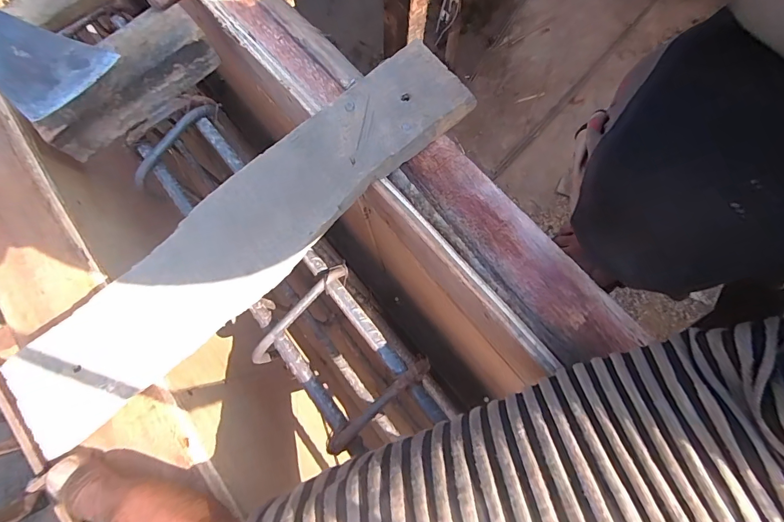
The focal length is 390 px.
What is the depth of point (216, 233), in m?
0.255
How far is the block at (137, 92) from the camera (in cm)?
33.2
